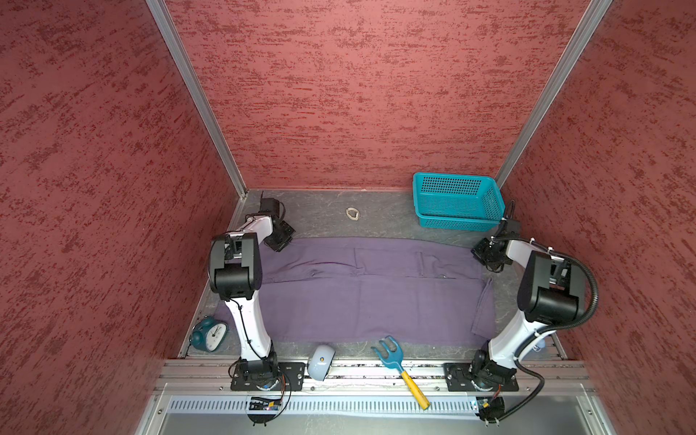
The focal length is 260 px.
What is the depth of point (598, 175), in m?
0.742
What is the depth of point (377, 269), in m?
0.969
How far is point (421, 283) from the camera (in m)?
0.947
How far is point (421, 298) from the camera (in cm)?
91.2
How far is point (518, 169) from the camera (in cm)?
110.4
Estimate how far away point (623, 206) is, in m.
0.667
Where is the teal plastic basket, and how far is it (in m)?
(443, 201), 1.205 m
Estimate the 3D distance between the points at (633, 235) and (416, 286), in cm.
58.6
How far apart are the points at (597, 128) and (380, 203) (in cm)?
75.7
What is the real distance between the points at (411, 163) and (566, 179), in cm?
54.3
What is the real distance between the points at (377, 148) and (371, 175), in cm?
15.3
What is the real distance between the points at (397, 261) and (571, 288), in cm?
55.4
